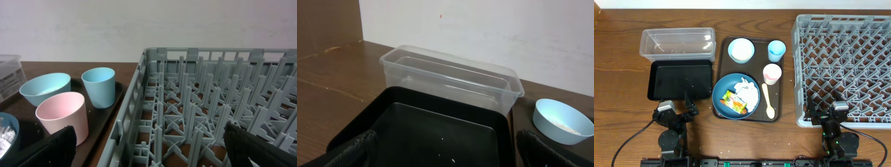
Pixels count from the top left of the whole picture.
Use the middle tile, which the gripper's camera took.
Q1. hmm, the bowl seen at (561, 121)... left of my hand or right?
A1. right

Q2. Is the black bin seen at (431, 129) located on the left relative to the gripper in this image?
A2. yes

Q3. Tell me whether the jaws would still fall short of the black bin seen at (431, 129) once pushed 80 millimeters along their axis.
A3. yes

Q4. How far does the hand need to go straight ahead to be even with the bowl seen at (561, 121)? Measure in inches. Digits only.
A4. 9.2

